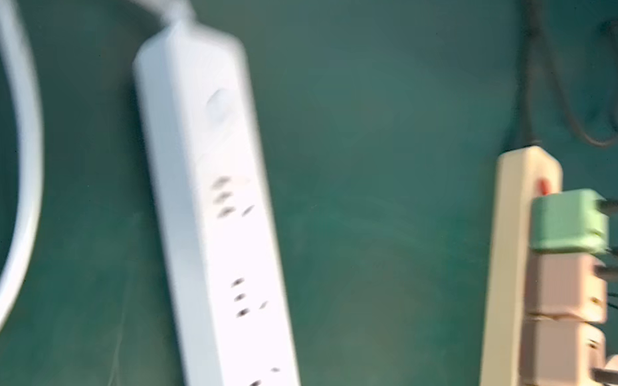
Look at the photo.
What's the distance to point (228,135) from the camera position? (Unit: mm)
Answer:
approx. 211 mm
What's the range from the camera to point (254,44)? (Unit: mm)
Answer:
approx. 259 mm
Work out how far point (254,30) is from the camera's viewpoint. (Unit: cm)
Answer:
approx. 26.0 cm
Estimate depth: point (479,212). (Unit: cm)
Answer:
approx. 34.0 cm
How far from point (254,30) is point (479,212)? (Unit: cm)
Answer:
approx. 21.1 cm
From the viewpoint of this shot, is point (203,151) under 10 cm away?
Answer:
no
